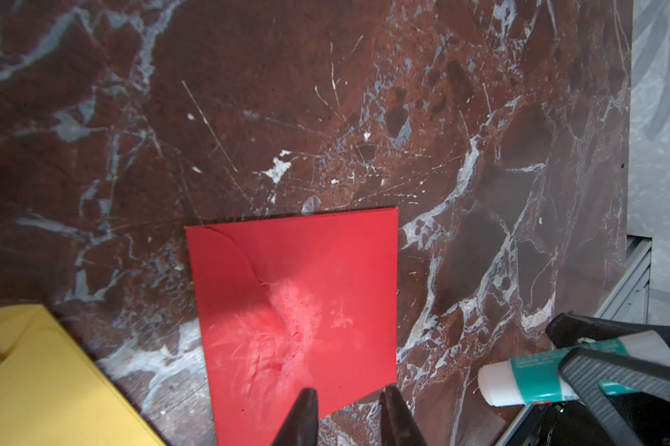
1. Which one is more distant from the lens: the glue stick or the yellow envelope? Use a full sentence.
Between the yellow envelope and the glue stick, the one that lies farther from the camera is the glue stick.
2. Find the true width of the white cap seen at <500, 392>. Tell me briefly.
The white cap seen at <500, 392> is roughly 20 millimetres across.
